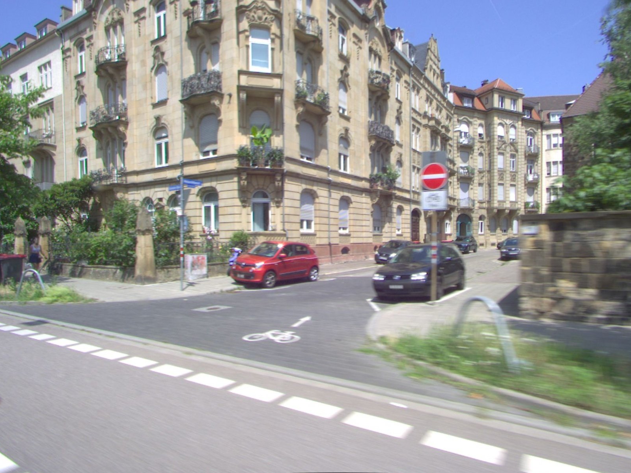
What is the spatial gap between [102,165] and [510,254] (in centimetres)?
2771

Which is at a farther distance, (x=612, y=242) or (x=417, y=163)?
(x=417, y=163)

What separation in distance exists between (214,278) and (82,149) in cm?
1961

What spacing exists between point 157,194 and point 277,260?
12826 mm

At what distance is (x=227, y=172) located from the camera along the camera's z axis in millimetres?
19568

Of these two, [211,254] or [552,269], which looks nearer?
[552,269]

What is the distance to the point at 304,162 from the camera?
21.0 metres

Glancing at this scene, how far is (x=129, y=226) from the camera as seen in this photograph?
14282 millimetres

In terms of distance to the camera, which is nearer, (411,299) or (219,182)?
(411,299)

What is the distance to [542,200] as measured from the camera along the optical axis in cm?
5194

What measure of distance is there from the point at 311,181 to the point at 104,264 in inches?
423

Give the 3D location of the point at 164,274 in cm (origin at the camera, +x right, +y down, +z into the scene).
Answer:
(-551, 133, 1455)

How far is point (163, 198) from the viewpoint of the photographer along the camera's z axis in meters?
23.1

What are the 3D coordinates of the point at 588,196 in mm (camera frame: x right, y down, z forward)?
(7558, -1080, 10292)

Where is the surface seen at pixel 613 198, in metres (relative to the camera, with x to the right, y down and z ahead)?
(7.56, -0.92, 9.41)

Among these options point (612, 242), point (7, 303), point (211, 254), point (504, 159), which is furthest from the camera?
point (504, 159)

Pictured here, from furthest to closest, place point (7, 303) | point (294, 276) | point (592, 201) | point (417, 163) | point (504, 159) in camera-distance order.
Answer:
point (504, 159)
point (417, 163)
point (294, 276)
point (7, 303)
point (592, 201)

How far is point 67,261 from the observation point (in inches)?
695

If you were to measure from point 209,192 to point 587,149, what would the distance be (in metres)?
20.9

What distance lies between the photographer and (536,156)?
5141cm

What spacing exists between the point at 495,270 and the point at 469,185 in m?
29.4

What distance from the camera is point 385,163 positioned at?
2975 cm

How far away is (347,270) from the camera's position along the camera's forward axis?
1936cm
